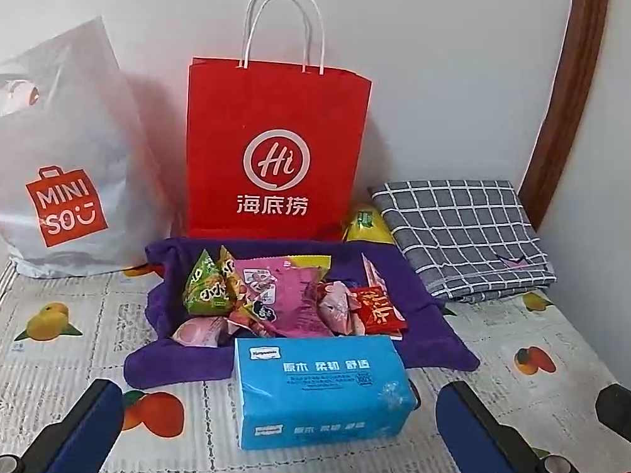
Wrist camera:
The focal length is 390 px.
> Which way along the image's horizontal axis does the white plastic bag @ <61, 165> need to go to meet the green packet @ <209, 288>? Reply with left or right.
right
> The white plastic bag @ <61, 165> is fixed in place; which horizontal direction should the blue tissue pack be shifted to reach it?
left
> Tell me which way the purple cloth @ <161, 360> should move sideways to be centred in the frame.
right
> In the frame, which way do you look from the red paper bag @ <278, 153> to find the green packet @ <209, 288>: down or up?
down
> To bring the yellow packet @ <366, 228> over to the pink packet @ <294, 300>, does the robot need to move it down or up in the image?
down
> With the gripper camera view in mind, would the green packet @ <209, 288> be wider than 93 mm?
no
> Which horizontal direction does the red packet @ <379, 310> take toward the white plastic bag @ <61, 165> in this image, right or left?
left
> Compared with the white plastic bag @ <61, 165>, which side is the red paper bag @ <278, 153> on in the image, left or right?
right
